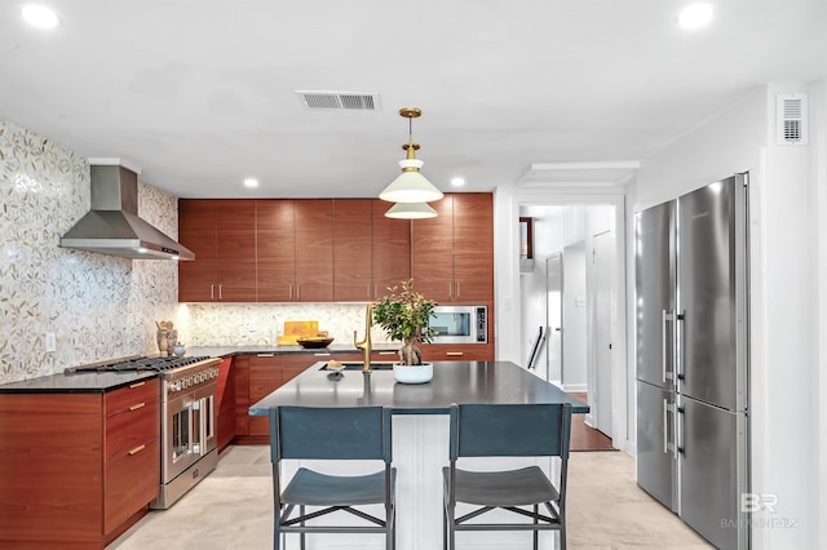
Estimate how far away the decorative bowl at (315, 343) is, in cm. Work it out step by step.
Edges: (297, 343), (333, 340)
True size ≈ 37.0 cm
Size in pixels = √((333 - 297)² + (343 - 340)²) = 36 px
Focal length ≈ 560 px
Distance from the camera = focal length × true size / size in pixels = 560 × 37.0 / 36 = 575.6 cm
